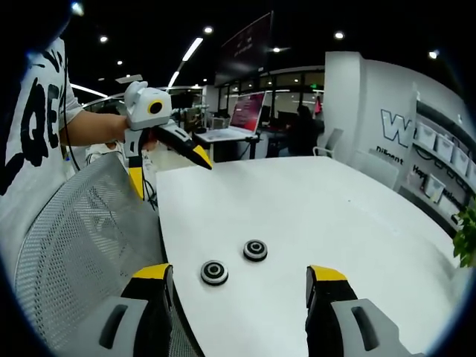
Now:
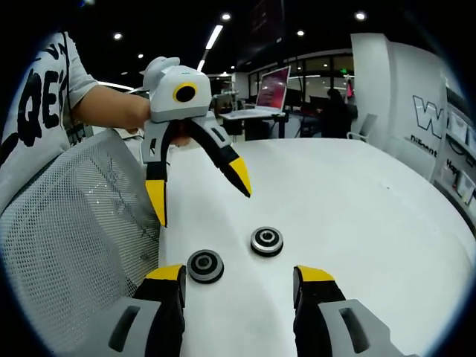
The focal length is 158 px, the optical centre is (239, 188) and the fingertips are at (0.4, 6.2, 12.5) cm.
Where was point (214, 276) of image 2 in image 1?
[221, 279]
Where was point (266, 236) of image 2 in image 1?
[255, 247]
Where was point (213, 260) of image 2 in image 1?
[220, 268]
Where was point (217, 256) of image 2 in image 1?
[223, 264]
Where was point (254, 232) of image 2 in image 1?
[246, 243]
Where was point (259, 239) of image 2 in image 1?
[250, 248]
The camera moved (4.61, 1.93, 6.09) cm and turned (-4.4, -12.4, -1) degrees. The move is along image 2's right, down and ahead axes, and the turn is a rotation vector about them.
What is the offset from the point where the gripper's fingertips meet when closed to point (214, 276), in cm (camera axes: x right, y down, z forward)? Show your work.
Match in image 1: (221, 279)
Lens distortion: significant, but it mostly cancels in the depth
Without the rotation = (221, 279) rotated by (4.4, 12.4, 1) degrees = (254, 263)
Shift in x = 254 − 214 = 40 px
Pixels from centre = 254 − 239 = 15 px
Depth = (focal length × move right − pixels from centre × move ahead) ÷ shift = (158 × 4.61 − 15 × 6.09) ÷ 40 = (728.38 − 91.35) ÷ 40 = 637.03 ÷ 40 = 15.9 cm
Right of the camera ≈ -2.9 cm
Down from the camera ≈ 10.0 cm
Offset = (right, down, depth) − fingertips = (-2.9, 10.0, 15.9) − (0.4, 6.2, 12.5) = (-3.3, 3.8, 3.4) cm
If I closed now, would that point be between the fingertips? no
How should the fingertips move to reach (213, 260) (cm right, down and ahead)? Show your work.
Match in image 1: (220, 268)
Lens distortion: small
Without the rotation = (220, 268) rotated by (4.4, 12.4, 1) degrees = (253, 253)
Shift in x = 253 − 213 = 40 px
Pixels from centre = 253 − 239 = 14 px
Depth = (focal length × move right − pixels from centre × move ahead) ÷ shift = (158 × 4.61 − 14 × 6.09) ÷ 40 = (728.38 − 85.26) ÷ 40 = 643.12 ÷ 40 = 16.1 cm
Right of the camera ≈ -2.9 cm
Down from the camera ≈ 8.0 cm
Offset = (right, down, depth) − fingertips = (-2.9, 8.0, 16.1) − (0.4, 6.2, 12.5) = (-3.3, 1.8, 3.6) cm
If I closed now, would that point be between the fingertips? no
